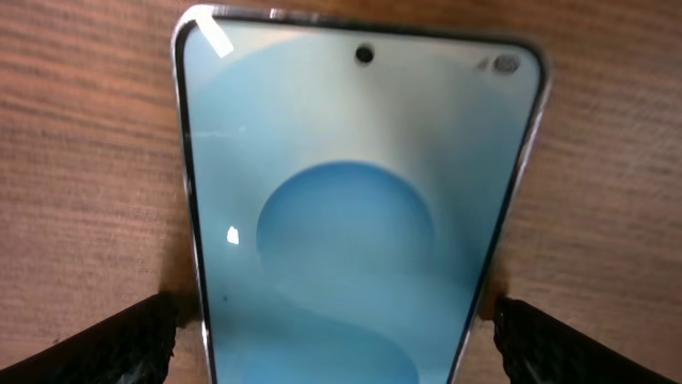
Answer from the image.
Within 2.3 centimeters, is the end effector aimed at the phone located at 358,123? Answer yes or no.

No

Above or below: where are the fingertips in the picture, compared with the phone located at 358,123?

Below

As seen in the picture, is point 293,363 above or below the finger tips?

Below

